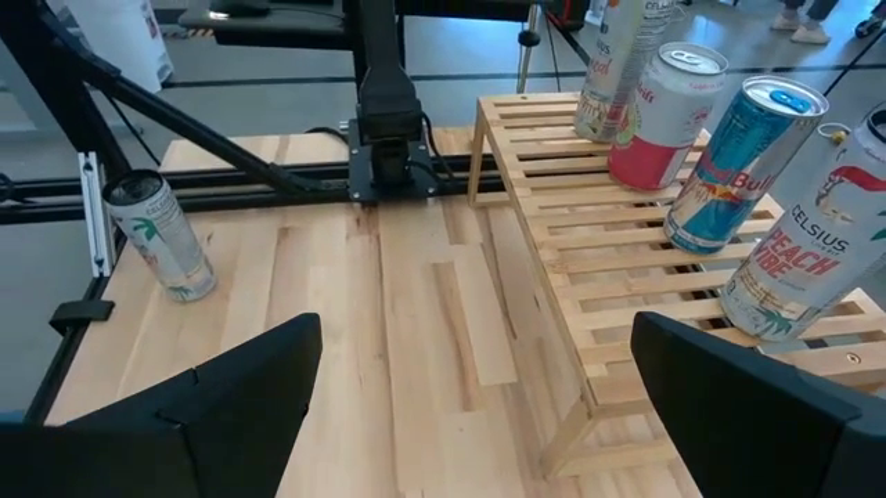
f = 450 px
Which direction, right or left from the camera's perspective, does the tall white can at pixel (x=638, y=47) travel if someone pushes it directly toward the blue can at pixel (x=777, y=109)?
right

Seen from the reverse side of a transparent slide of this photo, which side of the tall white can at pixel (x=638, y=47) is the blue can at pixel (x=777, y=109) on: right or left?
left

